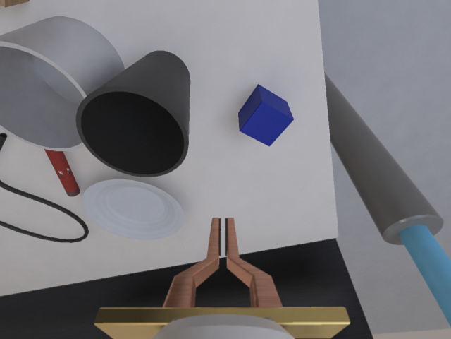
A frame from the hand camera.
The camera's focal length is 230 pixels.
Estimate depth: the marker at (63, 171). (in millimeters) Leave out the unit. Answer: 307
Say the depth of the point at (165, 247). (in millimeters) Leave out the unit. Answer: 469
How far are the pincers' tips from the point at (167, 99) (millimeters)? Leave out the unit. Answer: 84
What's the along-axis gap between the gripper tips and the cube at (264, 116) (millimeters)? Leave out the unit. Answer: 119
